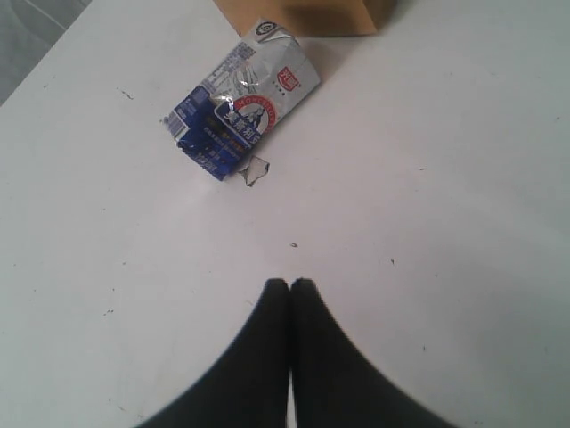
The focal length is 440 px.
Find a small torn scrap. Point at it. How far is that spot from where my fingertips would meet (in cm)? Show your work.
Where the fingertips would meet: at (289, 311), depth ≈ 12.0 cm
Small torn scrap: at (258, 168), depth ≈ 28.7 cm
Forward = object depth − fingertip depth = 28.7 − 12.0 = 16.7 cm
Right of the fingertips ≈ -1.8 cm
Down from the fingertips ≈ -4.8 cm
Distance = √(forward² + right² + down²) = √(16.7² + (-1.8)² + (-4.8)²) = 17.5 cm
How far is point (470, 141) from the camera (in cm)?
21.7
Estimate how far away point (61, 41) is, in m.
0.61
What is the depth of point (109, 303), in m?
0.30
